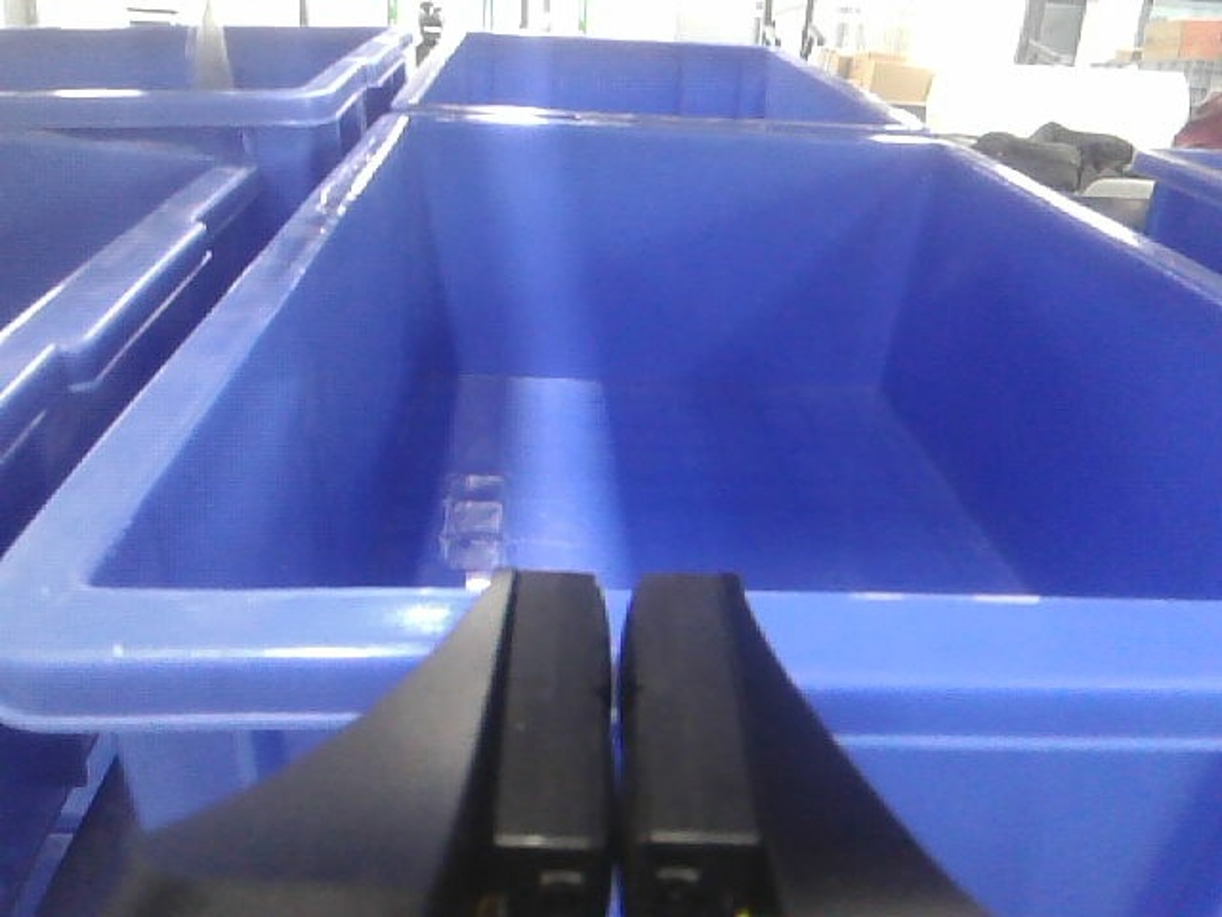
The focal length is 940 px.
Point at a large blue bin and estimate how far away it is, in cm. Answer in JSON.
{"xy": [537, 71], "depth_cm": 99.3}
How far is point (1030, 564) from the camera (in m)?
0.444
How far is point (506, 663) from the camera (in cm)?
9.6
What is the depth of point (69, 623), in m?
0.154
